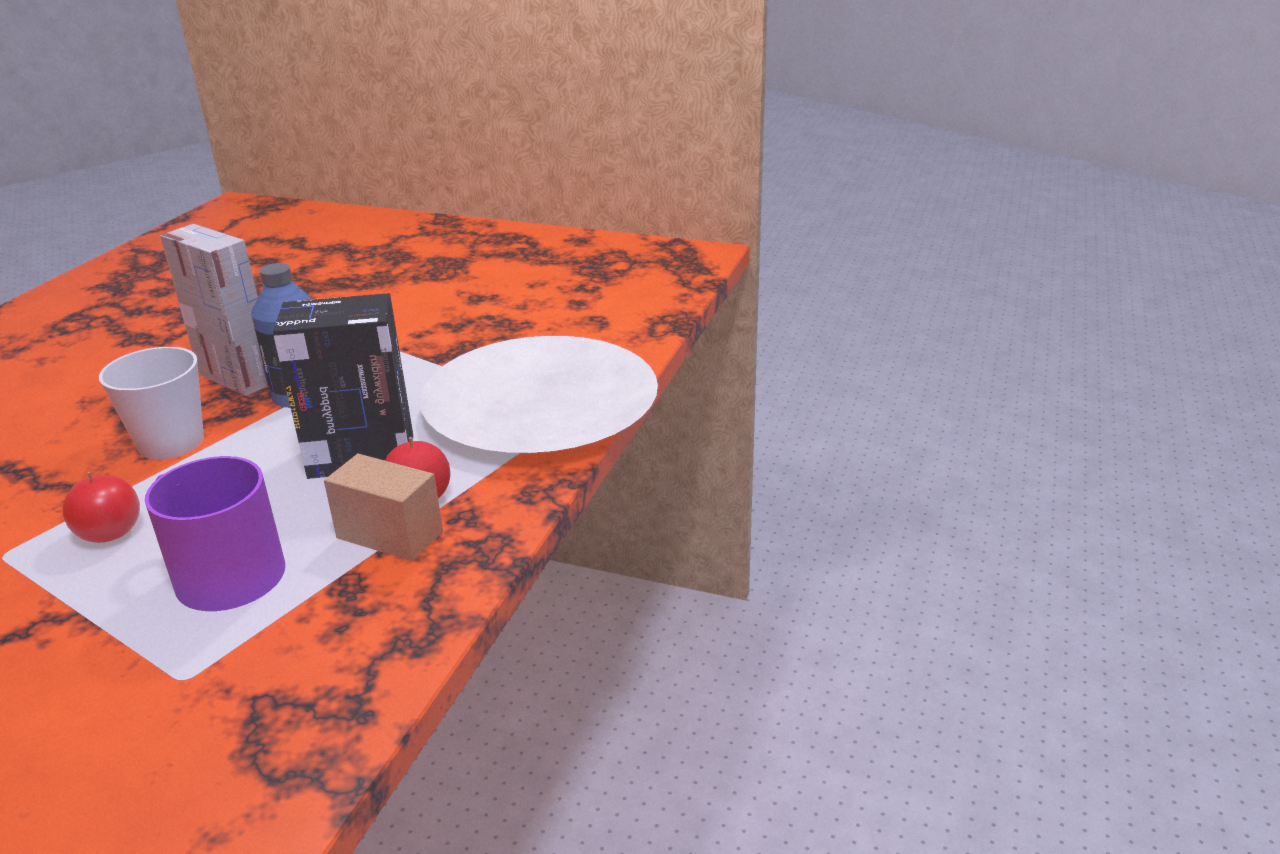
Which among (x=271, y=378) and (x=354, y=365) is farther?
(x=271, y=378)

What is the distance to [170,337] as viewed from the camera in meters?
1.30

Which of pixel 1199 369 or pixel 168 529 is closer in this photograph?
pixel 168 529

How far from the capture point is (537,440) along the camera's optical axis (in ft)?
3.48

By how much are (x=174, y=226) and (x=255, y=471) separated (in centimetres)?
91.9

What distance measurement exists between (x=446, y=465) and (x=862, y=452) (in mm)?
1406

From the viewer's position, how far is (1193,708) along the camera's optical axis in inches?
62.71

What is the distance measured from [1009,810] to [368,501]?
1.02 metres

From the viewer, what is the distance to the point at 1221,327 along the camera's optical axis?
2657mm

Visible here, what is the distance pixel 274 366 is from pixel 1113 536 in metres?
1.53

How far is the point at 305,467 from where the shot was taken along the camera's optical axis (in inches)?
39.90

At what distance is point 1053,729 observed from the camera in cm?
156.6

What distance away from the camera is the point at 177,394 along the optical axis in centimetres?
102.8

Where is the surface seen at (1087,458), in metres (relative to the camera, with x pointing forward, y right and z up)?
(2.174, 0.914, -0.064)

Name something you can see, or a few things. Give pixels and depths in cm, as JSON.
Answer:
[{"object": "plate", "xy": [538, 394], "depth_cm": 114.1}, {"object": "mug", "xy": [220, 542], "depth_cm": 83.0}]

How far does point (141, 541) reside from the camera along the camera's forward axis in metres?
0.94

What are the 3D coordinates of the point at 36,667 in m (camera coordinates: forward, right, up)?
(0.811, -0.460, -0.183)

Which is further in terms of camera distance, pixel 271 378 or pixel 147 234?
pixel 147 234
